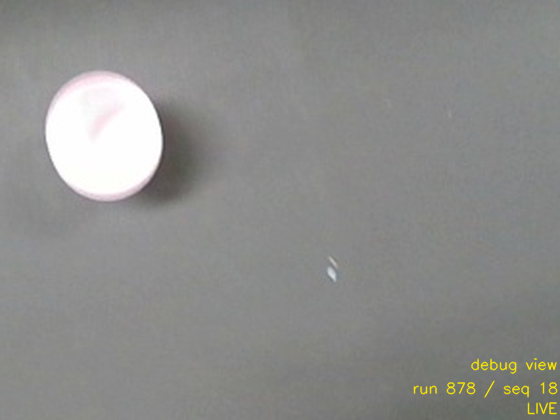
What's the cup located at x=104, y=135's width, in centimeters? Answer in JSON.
{"estimate_cm": 7.7}

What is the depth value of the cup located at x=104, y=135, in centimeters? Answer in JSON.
{"estimate_cm": 51.0}

